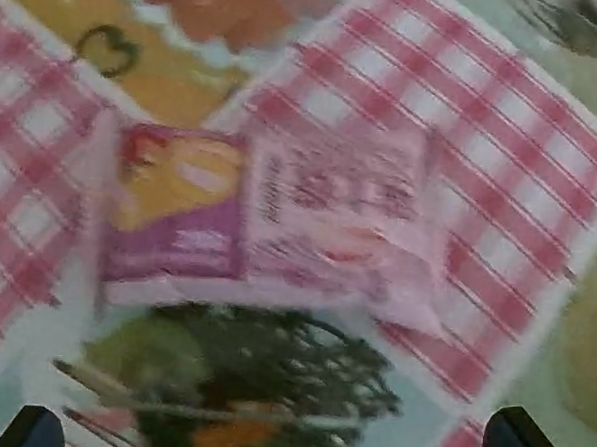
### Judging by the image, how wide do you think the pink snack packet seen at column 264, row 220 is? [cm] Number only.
4.6

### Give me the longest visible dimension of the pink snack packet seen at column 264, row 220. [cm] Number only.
9.5

